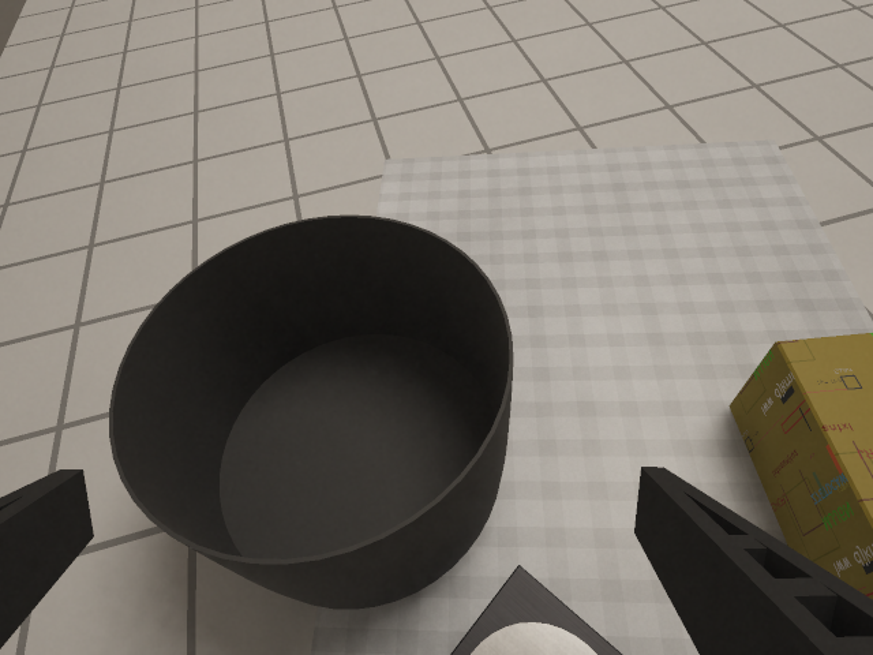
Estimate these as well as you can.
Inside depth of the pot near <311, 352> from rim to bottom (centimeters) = 7
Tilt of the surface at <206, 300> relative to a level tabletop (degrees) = 90
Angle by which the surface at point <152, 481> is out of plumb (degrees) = 0
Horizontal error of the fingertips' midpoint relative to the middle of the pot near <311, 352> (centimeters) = 6
